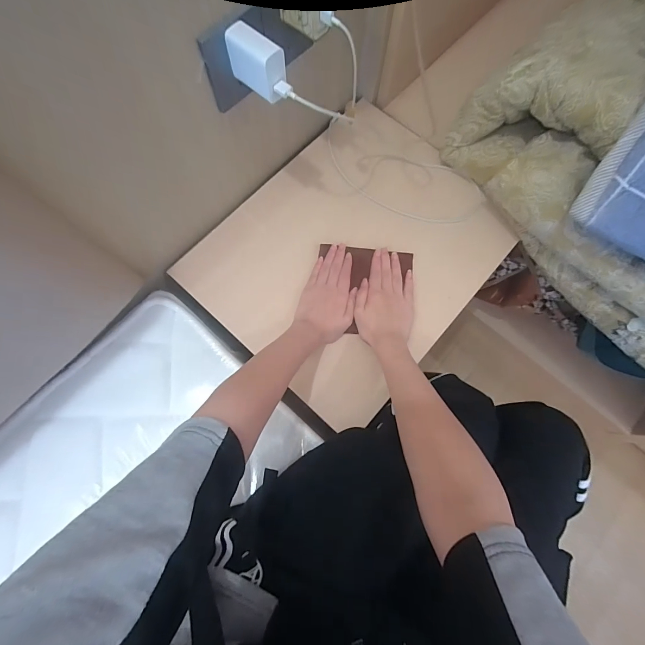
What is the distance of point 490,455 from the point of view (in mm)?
386

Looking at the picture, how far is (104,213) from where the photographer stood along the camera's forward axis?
0.400 meters

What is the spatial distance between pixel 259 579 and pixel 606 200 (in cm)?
58.9

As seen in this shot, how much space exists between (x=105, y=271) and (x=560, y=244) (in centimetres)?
65.9

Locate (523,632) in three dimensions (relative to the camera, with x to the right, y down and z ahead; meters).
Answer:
(0.114, 0.176, 0.185)

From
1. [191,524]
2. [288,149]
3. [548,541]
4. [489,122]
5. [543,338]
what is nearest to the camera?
[191,524]

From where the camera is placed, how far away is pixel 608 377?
867 millimetres

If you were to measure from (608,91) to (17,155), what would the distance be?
65.6cm

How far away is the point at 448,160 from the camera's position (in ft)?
1.847

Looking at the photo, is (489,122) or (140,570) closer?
(140,570)

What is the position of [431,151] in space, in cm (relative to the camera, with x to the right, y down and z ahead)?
(19.6, -30.9, 58.2)

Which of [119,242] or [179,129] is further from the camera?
[119,242]

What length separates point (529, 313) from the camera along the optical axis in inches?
37.36

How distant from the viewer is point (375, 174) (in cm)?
57.9

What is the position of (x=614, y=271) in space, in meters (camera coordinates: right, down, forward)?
(0.421, -0.074, 0.467)

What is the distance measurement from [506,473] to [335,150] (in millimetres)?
567

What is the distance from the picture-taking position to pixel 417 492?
297 mm

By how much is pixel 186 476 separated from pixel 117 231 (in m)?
0.360

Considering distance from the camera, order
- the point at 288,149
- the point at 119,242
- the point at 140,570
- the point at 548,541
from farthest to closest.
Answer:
the point at 288,149 → the point at 119,242 → the point at 548,541 → the point at 140,570

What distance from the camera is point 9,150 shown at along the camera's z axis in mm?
293

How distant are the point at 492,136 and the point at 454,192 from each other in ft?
0.322

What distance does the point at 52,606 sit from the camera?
0.143 metres

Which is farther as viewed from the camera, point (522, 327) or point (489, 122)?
point (522, 327)
